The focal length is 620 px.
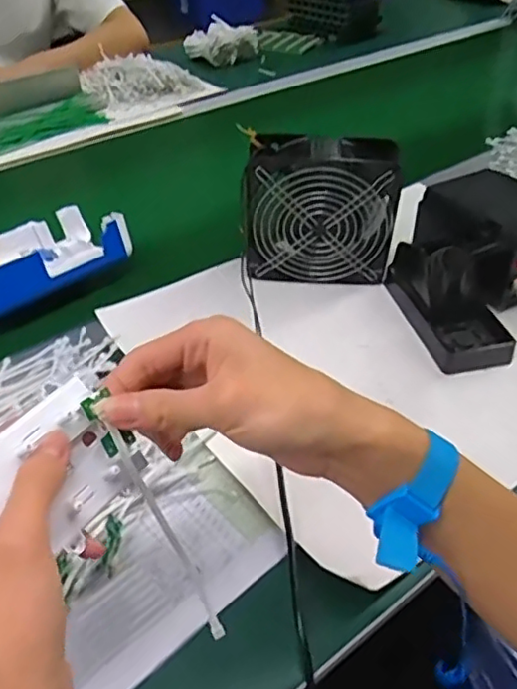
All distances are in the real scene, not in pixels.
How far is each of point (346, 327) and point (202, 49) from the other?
2.637 ft

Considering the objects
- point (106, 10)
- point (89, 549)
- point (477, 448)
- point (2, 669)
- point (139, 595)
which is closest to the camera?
point (2, 669)

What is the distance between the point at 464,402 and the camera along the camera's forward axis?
22.52 inches

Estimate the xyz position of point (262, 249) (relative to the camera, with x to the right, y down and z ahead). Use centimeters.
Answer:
(0.5, -10.1, 64.8)

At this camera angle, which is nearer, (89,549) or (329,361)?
(89,549)

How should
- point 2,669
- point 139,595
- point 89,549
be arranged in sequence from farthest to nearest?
point 139,595 → point 89,549 → point 2,669

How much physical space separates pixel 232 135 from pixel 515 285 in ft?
2.178

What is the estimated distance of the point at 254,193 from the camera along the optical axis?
597mm

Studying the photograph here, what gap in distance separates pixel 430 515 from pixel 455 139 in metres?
1.250

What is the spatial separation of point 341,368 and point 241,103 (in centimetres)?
67.5

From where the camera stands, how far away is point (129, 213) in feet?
3.711

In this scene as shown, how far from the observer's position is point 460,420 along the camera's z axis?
0.576 meters

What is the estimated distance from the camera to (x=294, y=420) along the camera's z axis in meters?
0.293

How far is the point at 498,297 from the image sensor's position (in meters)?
0.629

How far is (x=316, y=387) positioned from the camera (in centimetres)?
30.2

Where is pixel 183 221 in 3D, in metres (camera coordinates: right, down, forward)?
(-0.142, -0.233, 1.158)

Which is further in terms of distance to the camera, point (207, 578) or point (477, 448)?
point (477, 448)

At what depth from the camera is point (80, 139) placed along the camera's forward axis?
0.959 metres

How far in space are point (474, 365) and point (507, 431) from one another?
2.72 inches

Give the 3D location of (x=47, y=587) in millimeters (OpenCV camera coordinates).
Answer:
(-84, 97, 246)

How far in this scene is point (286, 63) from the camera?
1259mm

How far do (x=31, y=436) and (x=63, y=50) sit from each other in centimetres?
104.5

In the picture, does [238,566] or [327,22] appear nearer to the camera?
[238,566]
